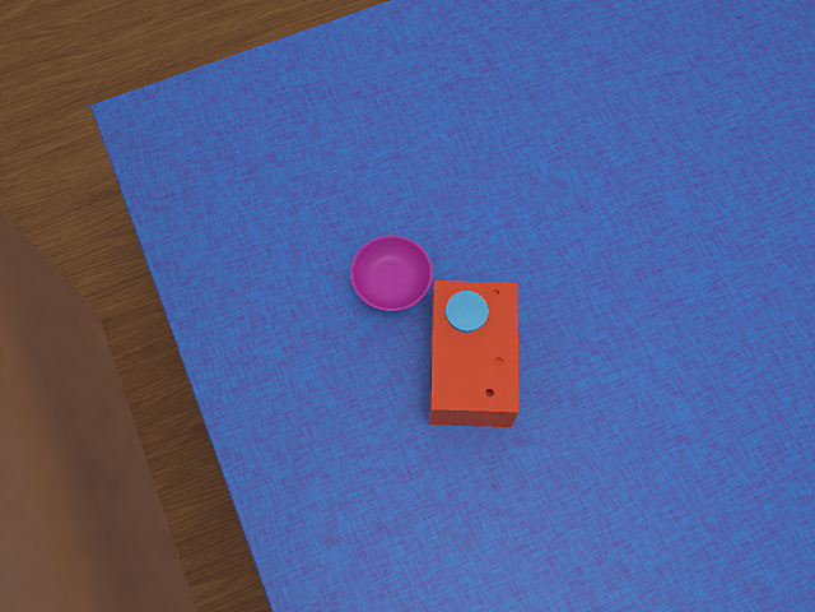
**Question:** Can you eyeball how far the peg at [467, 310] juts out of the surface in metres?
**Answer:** 0.007

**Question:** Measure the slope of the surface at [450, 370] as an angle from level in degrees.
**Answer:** 0

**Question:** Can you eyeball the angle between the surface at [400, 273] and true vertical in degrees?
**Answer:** 90

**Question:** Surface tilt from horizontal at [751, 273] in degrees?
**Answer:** 0

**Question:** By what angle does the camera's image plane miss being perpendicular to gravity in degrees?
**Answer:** 21

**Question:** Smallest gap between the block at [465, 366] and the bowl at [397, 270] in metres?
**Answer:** 0.008

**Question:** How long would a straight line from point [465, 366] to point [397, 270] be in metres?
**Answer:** 0.177

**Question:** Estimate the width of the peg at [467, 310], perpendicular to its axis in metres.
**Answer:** 0.048

